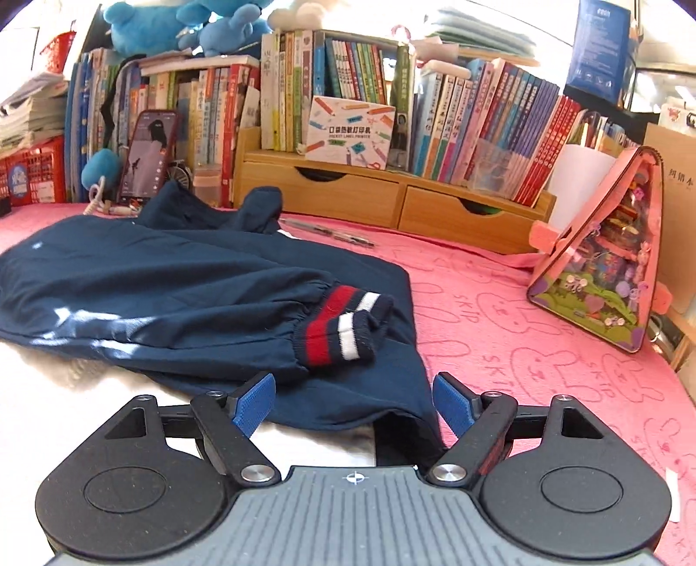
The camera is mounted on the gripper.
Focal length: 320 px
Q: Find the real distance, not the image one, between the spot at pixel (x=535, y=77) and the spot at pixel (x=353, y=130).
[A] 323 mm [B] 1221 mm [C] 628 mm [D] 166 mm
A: [A] 323 mm
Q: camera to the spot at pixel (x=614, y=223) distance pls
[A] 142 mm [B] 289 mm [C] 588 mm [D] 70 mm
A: [B] 289 mm
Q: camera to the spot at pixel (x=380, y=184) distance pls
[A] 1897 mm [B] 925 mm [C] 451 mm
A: [C] 451 mm
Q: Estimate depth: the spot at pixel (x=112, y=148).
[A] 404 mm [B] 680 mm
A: [A] 404 mm
